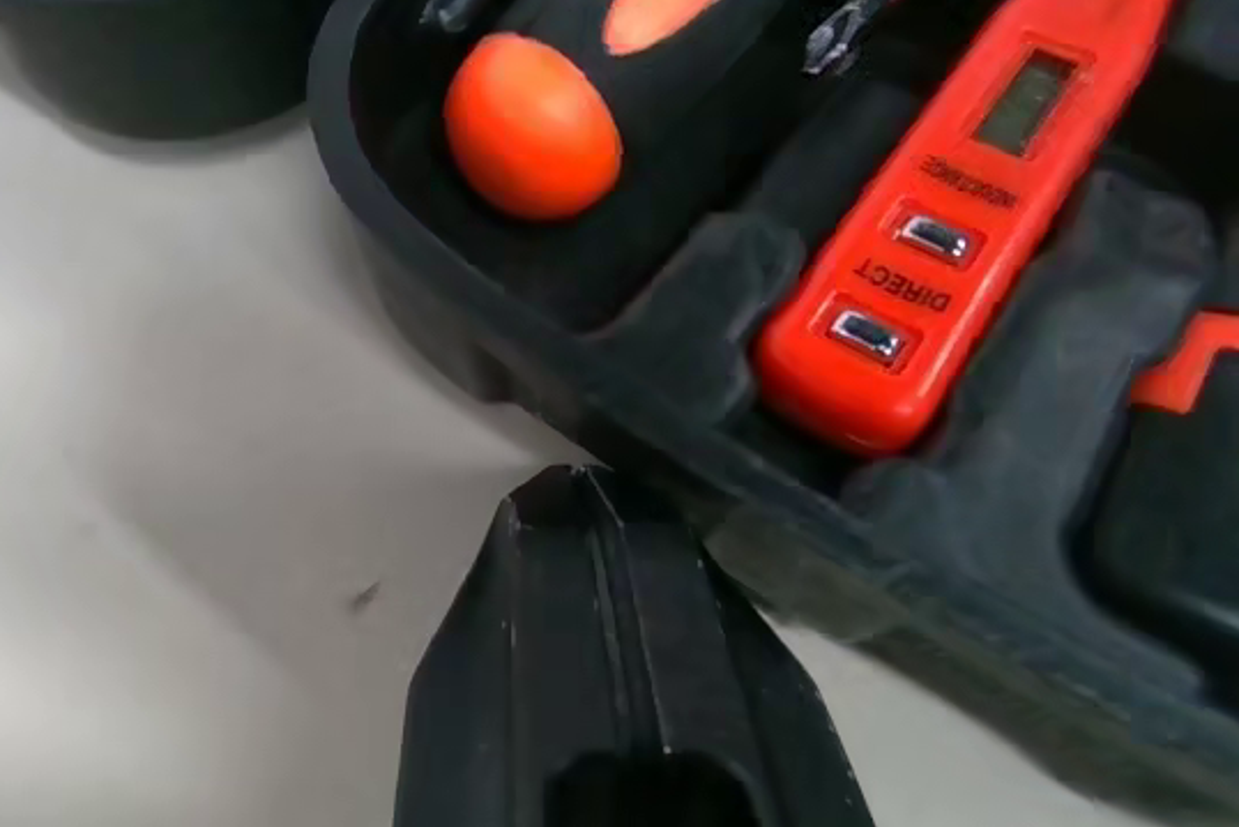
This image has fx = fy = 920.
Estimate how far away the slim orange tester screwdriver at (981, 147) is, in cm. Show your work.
Physical span ≈ 1.7 cm
Opposite edges: (926, 108), (1063, 205)
Apparent span = √((1063 - 926)² + (205 - 108)²) = 168 px
Depth = focal length × physical span / apparent span = 920 × 1.7 / 168 = 9.3 cm
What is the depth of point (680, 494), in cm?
8.2
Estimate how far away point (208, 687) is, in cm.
9.2
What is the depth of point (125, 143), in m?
0.118
